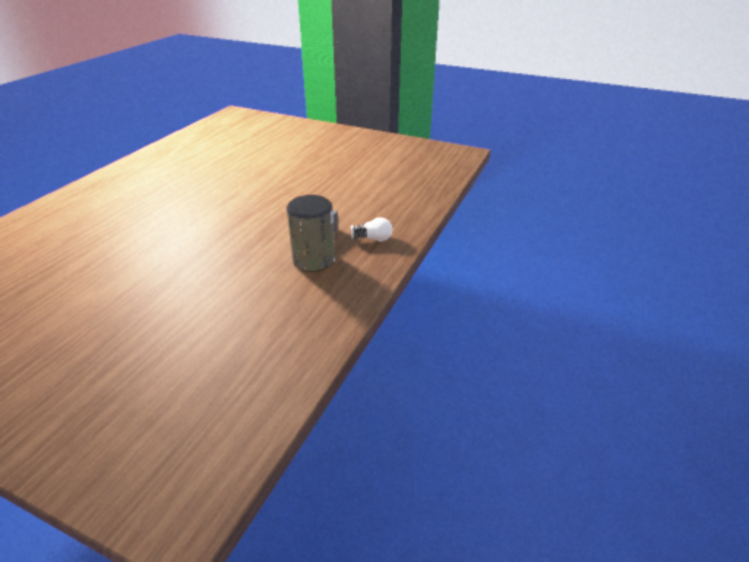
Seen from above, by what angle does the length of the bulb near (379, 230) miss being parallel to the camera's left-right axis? ~11°
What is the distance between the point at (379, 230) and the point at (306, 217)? ~162 mm
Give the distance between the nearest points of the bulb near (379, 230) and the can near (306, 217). ~44 mm
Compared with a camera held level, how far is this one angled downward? ~37°
